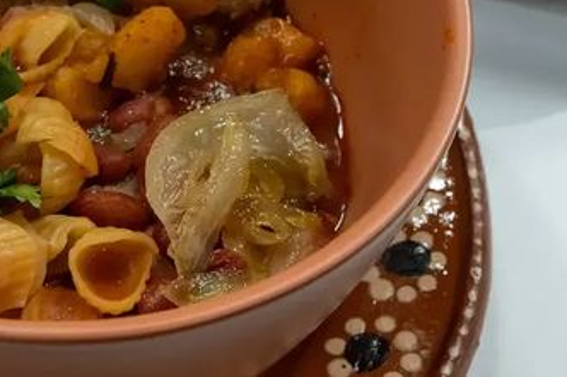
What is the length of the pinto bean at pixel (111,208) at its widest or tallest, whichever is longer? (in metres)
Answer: 0.015
